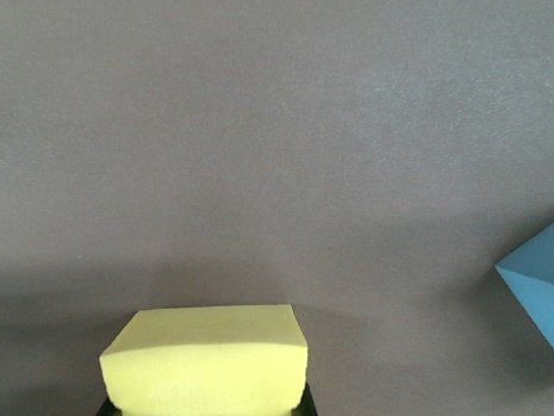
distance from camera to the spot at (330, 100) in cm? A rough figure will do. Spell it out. Nineteen centimetres.
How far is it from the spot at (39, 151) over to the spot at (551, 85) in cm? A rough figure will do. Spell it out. Twenty-one centimetres.
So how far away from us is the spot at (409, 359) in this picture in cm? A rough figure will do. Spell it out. Twenty centimetres.
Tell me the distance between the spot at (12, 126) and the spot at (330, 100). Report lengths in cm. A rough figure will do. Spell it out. Thirteen centimetres.
